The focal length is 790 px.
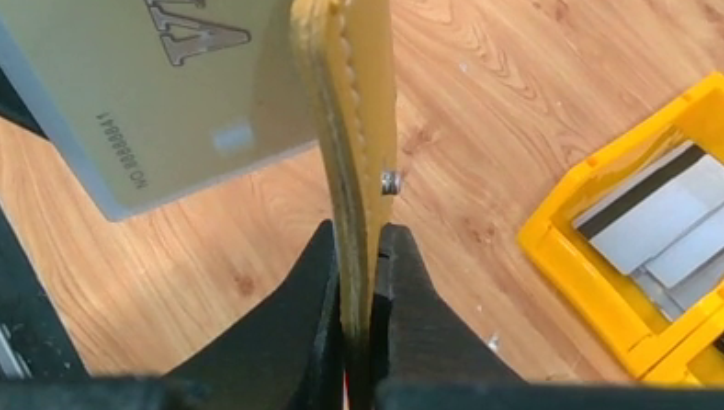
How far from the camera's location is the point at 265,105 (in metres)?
0.165

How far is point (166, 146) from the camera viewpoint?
162 millimetres

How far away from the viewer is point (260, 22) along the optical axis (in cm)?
14.8

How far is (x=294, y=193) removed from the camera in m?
0.591

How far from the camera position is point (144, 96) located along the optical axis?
15.1 centimetres

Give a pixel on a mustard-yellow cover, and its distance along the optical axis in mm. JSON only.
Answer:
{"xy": [350, 70], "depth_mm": 87}

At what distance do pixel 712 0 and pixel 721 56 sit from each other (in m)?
0.061

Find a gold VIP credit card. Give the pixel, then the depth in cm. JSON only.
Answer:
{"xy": [127, 8], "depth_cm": 13.7}

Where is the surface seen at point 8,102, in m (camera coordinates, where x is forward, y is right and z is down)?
(0.161, -0.071, -0.021)

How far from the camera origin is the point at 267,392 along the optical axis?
7.4 centimetres

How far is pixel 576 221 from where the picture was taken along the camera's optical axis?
55.1cm

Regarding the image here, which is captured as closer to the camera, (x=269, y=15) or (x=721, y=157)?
(x=269, y=15)

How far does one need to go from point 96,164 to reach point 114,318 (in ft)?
1.369

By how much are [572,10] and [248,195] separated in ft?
1.042

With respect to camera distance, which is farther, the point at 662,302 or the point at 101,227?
the point at 101,227

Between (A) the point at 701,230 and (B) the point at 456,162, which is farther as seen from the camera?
(B) the point at 456,162

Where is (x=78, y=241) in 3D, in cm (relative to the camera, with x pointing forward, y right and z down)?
(57.9, -20.2, 2.5)

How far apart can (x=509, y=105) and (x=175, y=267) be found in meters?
0.282

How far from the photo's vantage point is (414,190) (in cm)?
58.8
